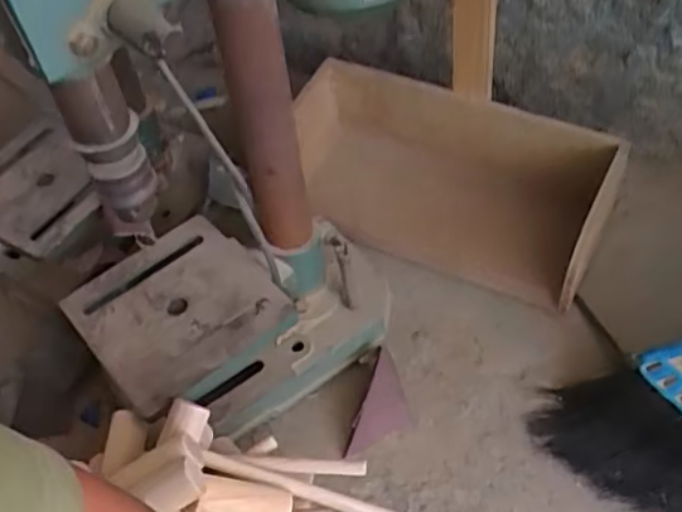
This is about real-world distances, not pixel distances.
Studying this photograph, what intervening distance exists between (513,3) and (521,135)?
132mm

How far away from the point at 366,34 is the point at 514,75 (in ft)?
0.60

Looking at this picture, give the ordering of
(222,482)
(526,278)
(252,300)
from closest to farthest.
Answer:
(222,482), (252,300), (526,278)

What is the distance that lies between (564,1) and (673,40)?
4.34 inches

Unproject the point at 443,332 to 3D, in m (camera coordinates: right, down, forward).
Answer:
(0.104, 0.077, 0.732)

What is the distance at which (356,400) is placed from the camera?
0.68 metres

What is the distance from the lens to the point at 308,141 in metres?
0.79

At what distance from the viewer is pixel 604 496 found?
0.61 m

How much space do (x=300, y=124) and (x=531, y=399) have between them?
36.8 centimetres

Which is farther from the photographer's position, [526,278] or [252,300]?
[526,278]

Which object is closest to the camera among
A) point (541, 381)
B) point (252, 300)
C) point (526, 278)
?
point (252, 300)

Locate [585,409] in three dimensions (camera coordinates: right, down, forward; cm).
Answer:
(22.0, 13.8, 64.8)

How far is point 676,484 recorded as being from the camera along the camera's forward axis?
1.960ft

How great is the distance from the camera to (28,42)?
40.8 centimetres

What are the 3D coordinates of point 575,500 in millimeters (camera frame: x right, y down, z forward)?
(198, 206, 610)

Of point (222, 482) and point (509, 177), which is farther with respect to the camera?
point (509, 177)

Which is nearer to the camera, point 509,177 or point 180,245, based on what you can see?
point 180,245

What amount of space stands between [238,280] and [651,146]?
0.48m

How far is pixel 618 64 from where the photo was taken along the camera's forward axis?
733 millimetres

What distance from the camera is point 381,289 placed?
709 mm

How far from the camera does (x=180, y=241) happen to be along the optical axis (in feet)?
2.25

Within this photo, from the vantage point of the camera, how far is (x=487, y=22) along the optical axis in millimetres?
614

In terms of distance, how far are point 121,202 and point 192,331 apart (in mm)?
155
